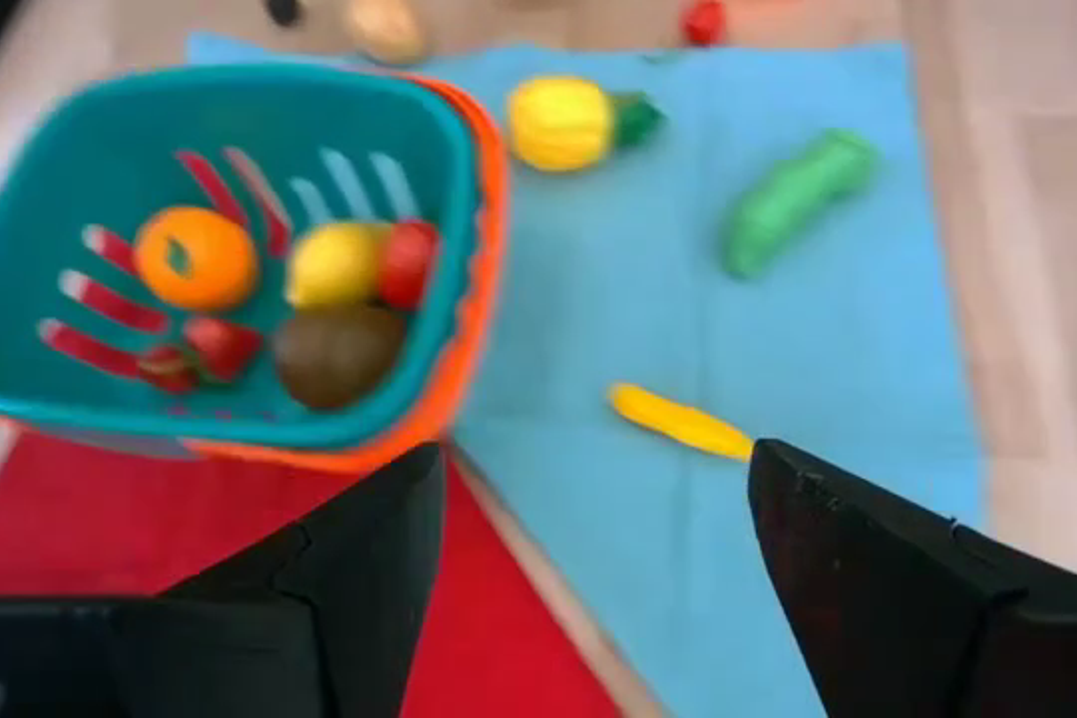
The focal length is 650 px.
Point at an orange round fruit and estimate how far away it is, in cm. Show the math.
Location: (196, 258)
Endpoints: (194, 208), (194, 310)
Apparent size = 310 − 208 = 102 px
Real size ≈ 5.0 cm
Depth = focal length × real size ÷ apparent size = 650 × 5.0 ÷ 102 = 31.9 cm
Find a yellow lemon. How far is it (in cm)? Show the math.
Location: (330, 260)
Endpoints: (288, 267), (379, 267)
Apparent size = 379 − 288 = 91 px
Real size ≈ 4.3 cm
Depth = focal length × real size ÷ apparent size = 650 × 4.3 ÷ 91 = 30.7 cm
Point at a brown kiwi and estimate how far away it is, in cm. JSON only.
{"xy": [338, 354], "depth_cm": 27.7}
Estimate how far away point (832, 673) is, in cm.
7.4
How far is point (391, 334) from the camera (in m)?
0.281
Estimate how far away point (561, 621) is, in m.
0.262
